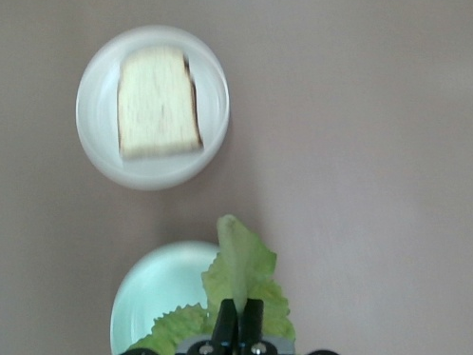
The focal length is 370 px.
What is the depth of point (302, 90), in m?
0.479
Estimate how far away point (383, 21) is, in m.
0.480
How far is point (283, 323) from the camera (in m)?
0.179
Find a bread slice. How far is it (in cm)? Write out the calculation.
Position in the image: (157, 91)
Edges: (148, 48), (162, 154)
Apparent size = sqrt((162 - 148)^2 + (154 - 48)^2) = 107 px
Actual size ≈ 14.1 cm
Distance from the camera = focal length * actual size / apparent size = 370 * 14.1 / 107 = 48.8 cm
